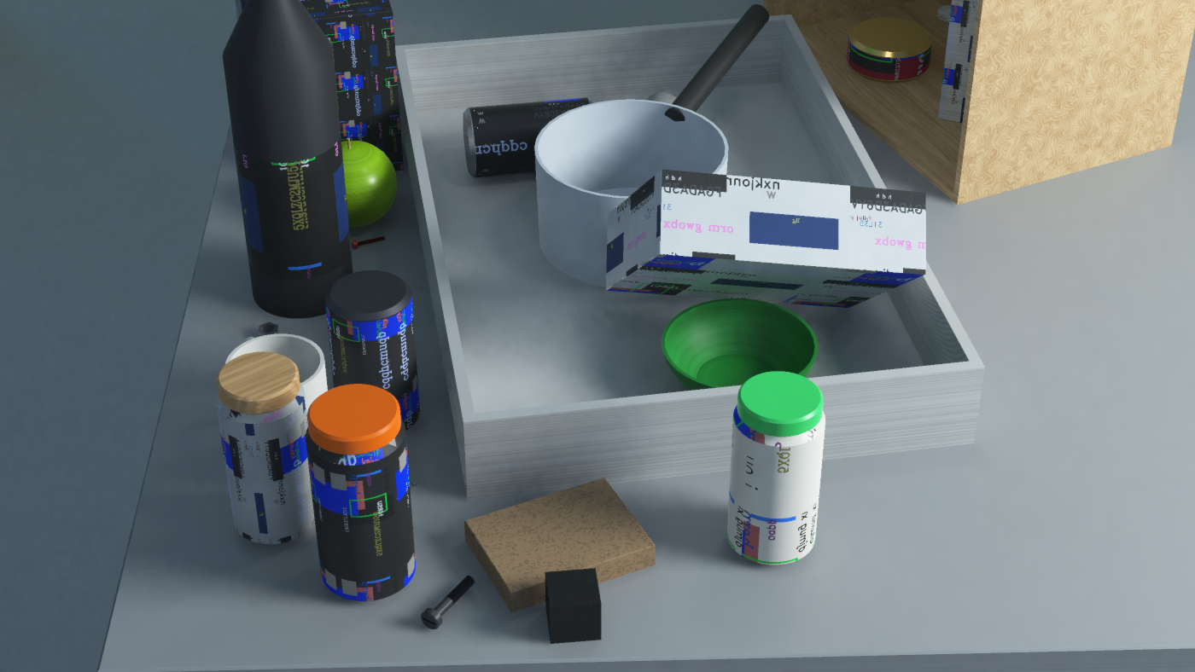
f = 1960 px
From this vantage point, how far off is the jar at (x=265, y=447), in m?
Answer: 1.38 metres
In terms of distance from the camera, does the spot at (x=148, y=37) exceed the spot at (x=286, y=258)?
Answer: yes
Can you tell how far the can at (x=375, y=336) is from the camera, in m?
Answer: 1.48 metres
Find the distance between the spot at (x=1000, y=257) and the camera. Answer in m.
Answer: 1.75 metres
